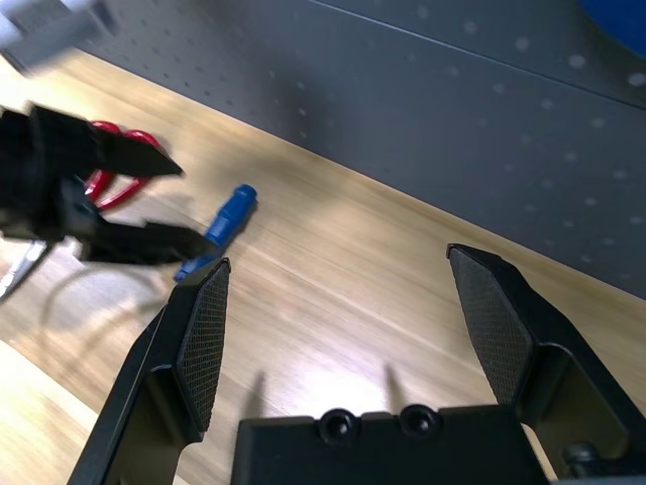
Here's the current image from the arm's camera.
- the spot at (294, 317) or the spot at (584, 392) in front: The spot at (584, 392)
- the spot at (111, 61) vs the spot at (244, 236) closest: The spot at (244, 236)
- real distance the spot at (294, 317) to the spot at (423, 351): 4 inches
